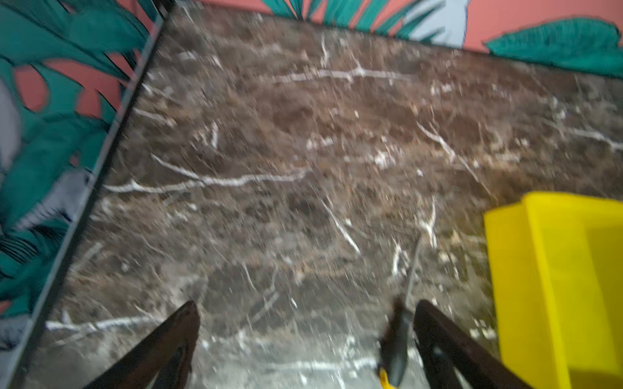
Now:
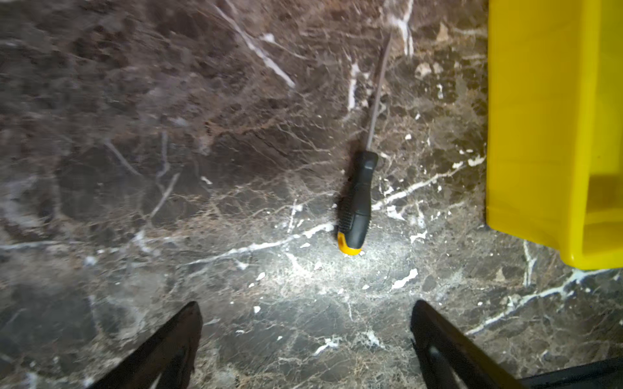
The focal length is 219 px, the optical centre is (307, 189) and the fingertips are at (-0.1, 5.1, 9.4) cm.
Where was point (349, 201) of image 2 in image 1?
[391, 346]
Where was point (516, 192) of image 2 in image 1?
[523, 371]
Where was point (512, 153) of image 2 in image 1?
[518, 335]
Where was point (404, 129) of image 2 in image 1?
[431, 295]
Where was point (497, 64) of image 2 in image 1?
[495, 263]
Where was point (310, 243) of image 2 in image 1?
[357, 374]
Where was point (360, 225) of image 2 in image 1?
[398, 368]
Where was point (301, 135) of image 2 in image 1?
[360, 284]
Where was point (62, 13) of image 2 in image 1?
[246, 193]
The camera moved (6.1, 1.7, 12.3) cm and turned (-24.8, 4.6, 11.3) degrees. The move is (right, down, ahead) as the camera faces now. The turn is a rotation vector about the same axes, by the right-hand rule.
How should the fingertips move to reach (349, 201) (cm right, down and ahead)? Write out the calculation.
Match in image 1: (391, 346)
Lens distortion: small
Without the rotation = (391, 346) rotated by (24.8, -4.6, -11.3) degrees = (375, 216)
Disparity in x = 375 - 349 = 26 px
Pixels from centre = 375 - 307 = 68 px
Depth = (focal length * move right - pixels from centre * move ahead) / disparity = (219 * 6.1 - 68 * 12.3) / 26 = (1335.9 - 836.4) / 26 = 499.5 / 26 = 19.2 cm
Right of the camera = (x - centre x) * depth / focal length = (349 - 307) * 19.2 / 219 = 3.7 cm
Down from the camera = (y - centre y) * depth / focal length = (201 - 189) * 19.2 / 219 = 1.1 cm
Offset = (right, down, depth) - fingertips = (3.7, 1.1, 19.2) - (-0.1, 5.1, 9.4) = (3.8, -4.0, 9.8) cm
If I closed now, would that point be between the fingertips? no
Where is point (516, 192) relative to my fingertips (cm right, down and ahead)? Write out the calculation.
Match in image 1: (523, 371)
Lens distortion: small, but non-square pixels can throw off triangulation
Depth ~ 19.6 cm
Right of the camera = (x - centre x) * depth / focal length = (516 - 307) * 19.6 / 219 = 18.7 cm
Down from the camera = (y - centre y) * depth / focal length = (192 - 189) * 19.6 / 219 = 0.3 cm
Offset = (right, down, depth) - fingertips = (18.7, 0.3, 19.6) - (-0.1, 5.1, 9.4) = (18.8, -4.8, 10.2) cm
If I closed now, would that point be between the fingertips? no
